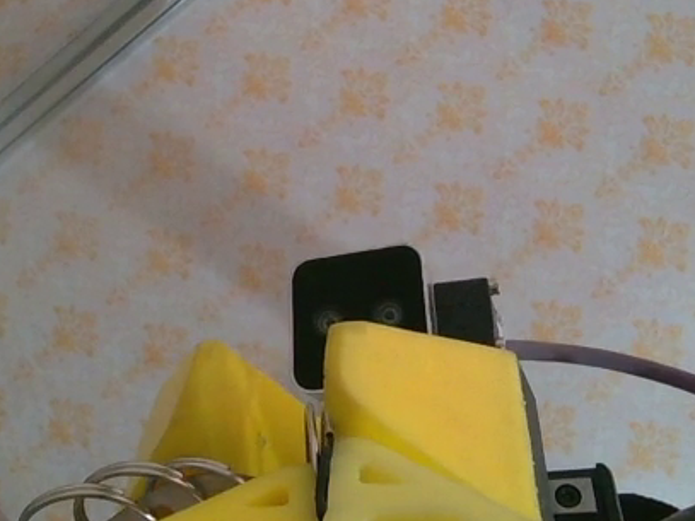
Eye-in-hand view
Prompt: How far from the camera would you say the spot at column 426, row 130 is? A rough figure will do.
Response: 25 inches.

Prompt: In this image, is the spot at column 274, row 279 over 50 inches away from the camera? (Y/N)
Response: N.

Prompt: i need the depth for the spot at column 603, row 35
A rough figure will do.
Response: 25 inches.

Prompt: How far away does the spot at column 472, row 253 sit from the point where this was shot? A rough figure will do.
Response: 25 inches.

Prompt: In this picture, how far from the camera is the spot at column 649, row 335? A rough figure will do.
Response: 25 inches.

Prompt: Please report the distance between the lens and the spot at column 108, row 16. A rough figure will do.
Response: 24 inches.

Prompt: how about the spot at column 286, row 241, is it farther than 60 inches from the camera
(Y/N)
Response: N.

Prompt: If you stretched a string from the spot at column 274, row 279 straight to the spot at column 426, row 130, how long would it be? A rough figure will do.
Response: 8 inches.

